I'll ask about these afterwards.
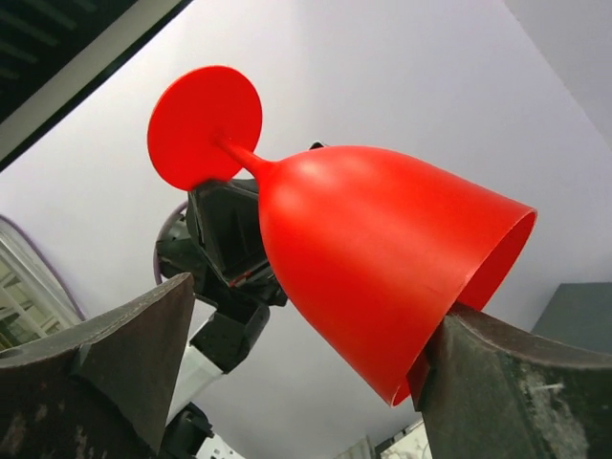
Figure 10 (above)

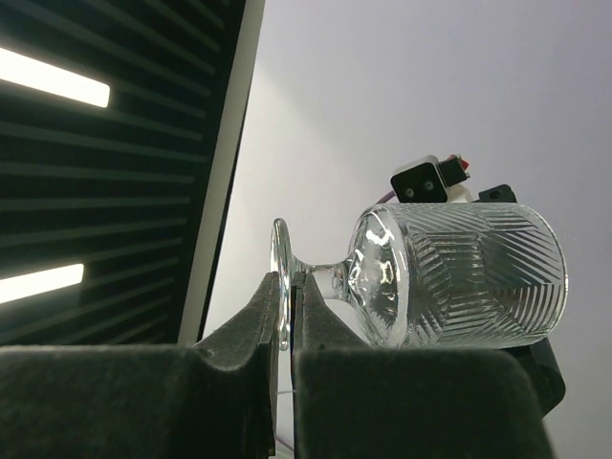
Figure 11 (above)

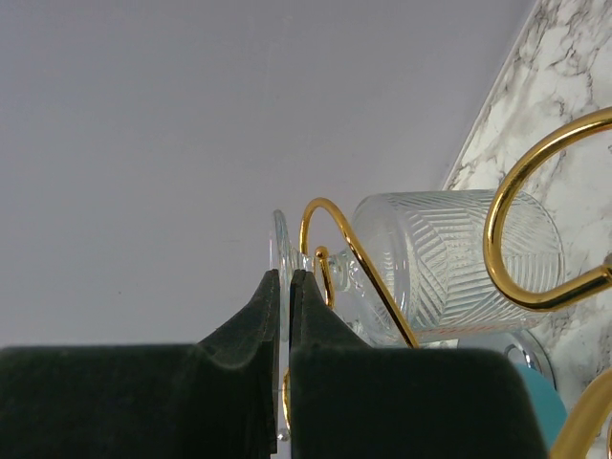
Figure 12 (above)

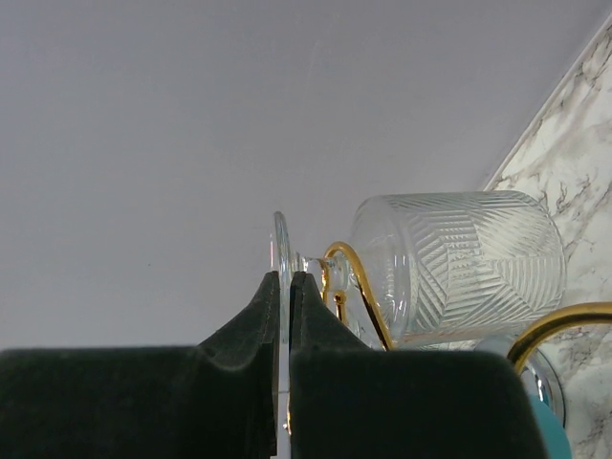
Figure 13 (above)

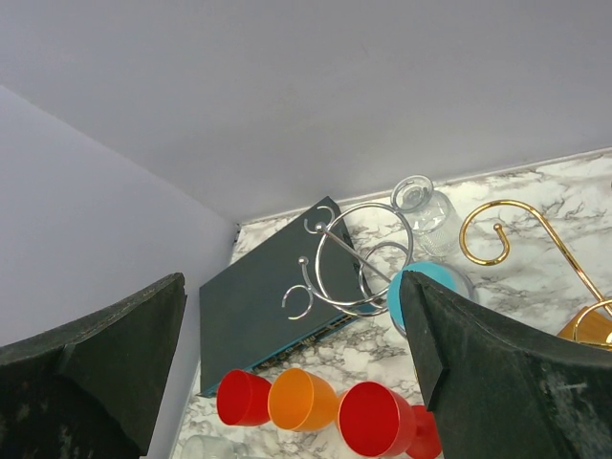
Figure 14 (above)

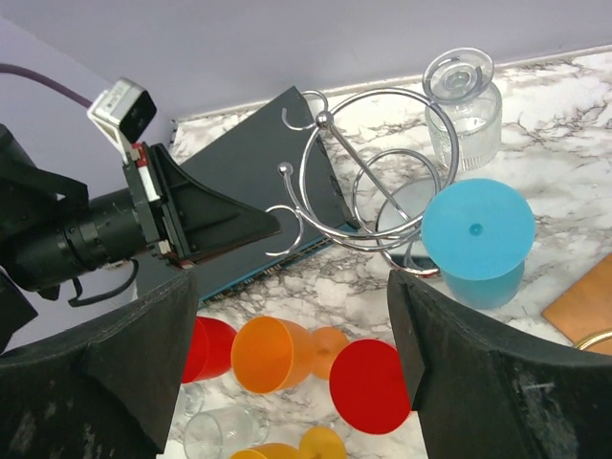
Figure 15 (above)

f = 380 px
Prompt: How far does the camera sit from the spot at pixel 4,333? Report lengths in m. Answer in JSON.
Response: {"estimate_m": 0.259}

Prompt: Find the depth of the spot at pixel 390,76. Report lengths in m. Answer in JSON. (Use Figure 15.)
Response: {"estimate_m": 0.623}

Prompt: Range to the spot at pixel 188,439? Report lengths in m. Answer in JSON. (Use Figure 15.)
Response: {"estimate_m": 0.495}

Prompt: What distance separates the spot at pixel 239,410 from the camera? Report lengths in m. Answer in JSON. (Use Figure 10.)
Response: {"estimate_m": 0.809}

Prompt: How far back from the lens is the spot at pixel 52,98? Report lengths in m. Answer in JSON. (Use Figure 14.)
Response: {"estimate_m": 0.757}

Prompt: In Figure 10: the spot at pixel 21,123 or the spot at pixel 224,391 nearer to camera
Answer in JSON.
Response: {"estimate": "spot at pixel 224,391"}

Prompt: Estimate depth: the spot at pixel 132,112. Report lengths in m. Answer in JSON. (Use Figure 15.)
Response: {"estimate_m": 0.313}

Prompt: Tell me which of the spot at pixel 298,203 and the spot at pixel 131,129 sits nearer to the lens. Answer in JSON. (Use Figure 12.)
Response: {"estimate": "spot at pixel 131,129"}

